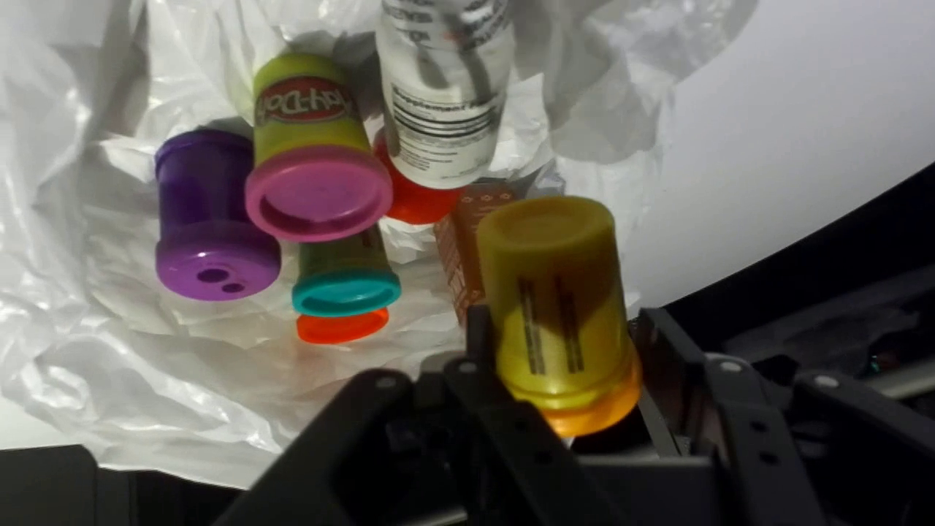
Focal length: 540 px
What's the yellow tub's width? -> About 3.7 cm.
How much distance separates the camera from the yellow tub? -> About 13.9 cm.
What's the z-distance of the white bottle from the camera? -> About 17.3 cm.
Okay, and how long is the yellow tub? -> About 6.7 cm.
